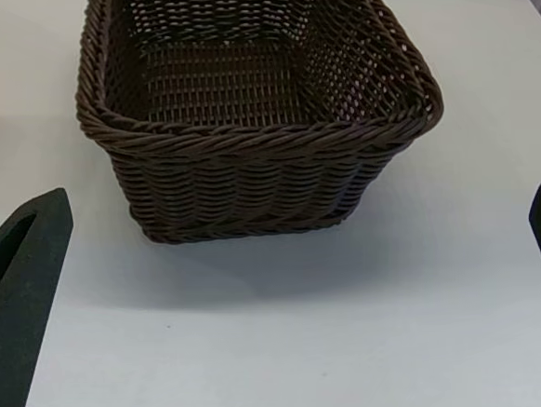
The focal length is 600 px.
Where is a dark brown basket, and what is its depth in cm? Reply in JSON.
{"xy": [257, 88], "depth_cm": 50.2}
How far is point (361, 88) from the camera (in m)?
0.407
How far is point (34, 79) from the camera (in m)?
0.518
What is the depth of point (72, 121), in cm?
47.3
